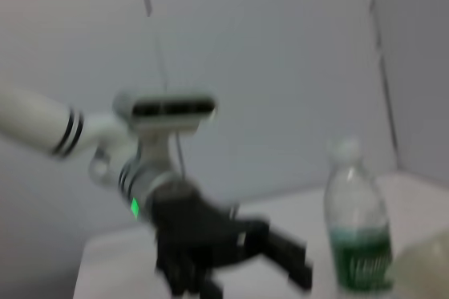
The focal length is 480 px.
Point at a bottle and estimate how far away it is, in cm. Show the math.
Position in the image: (355, 210)
Edge pixels: (327, 226), (386, 215)
Span in the image = √((386 - 327)² + (226 - 215)²) = 60 px
Actual span ≈ 5.7 cm
Distance = focal length · actual span / span in the image = 480 · 5.7 / 60 = 45.6 cm
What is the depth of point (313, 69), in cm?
90.9
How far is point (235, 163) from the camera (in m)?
0.914
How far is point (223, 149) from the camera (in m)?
0.907
